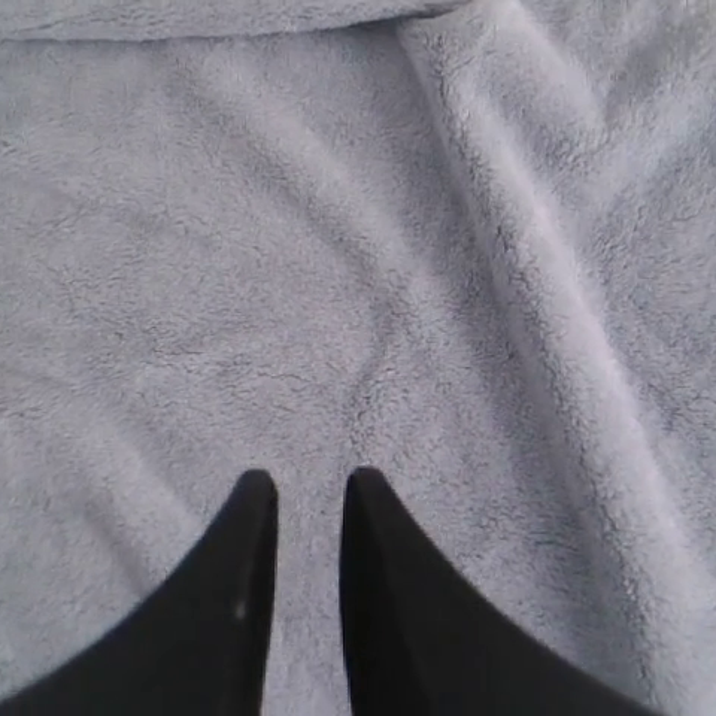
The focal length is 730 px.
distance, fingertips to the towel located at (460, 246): 5.6 in.
